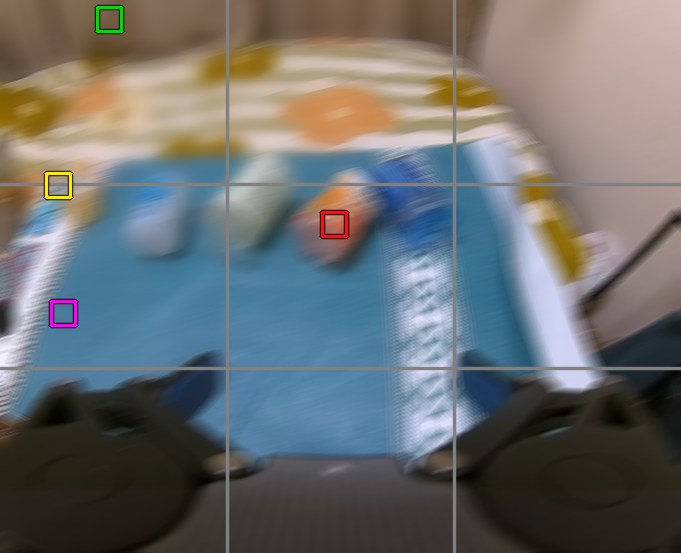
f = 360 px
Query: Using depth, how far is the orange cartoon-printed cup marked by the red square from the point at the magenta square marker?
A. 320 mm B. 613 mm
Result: A
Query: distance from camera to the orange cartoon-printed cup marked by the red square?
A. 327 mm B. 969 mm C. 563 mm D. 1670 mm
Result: A
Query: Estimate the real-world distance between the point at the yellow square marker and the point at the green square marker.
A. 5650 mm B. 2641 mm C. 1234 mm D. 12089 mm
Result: C
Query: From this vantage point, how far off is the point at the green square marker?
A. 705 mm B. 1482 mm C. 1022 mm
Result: C
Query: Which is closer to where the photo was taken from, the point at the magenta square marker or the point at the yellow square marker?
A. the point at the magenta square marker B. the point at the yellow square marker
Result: A
